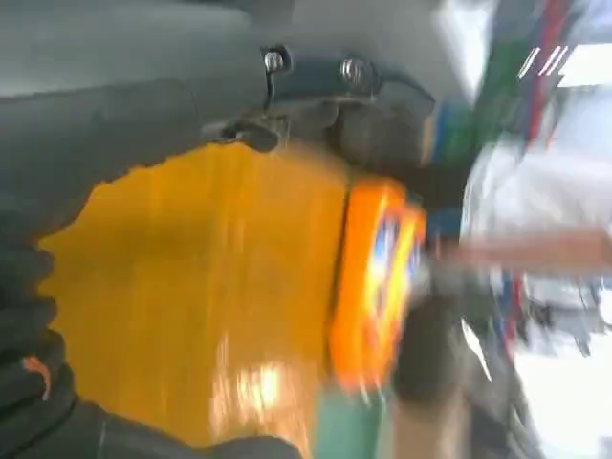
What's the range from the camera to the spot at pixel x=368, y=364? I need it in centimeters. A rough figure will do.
55 centimeters

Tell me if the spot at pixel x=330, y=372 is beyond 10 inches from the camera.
Yes

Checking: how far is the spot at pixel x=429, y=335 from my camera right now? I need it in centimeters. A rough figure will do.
85 centimeters

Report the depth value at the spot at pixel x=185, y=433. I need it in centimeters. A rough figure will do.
36 centimeters

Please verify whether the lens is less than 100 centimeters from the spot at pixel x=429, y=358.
Yes

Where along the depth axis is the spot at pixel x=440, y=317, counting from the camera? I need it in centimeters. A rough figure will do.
84 centimeters

